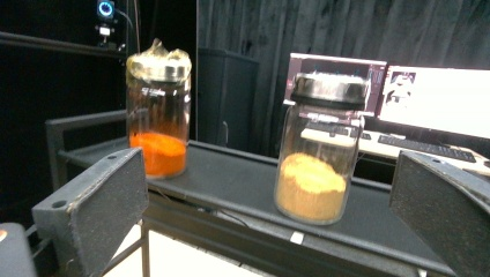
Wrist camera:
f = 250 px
Q: Tell me which of the keyboard at pixel column 439, row 150 and the spice jar at pixel column 324, row 125 is more distant from the lens.
[A] the spice jar [B] the keyboard
A: [B]
Q: Calculate the distance from the keyboard at pixel column 439, row 150 to the spice jar at pixel column 324, row 125.
[A] 169.3 centimetres [B] 389.4 centimetres [C] 256.8 centimetres
A: [A]
Q: Estimate the actual length of the spice jar at pixel column 324, row 125.
[A] 4.8 centimetres [B] 2.2 centimetres [C] 23.1 centimetres [D] 10.6 centimetres
A: [D]
Q: Edge to edge, how wide is the spice jar at pixel column 324, row 125?
[A] 5.2 centimetres [B] 8.5 centimetres
A: [A]
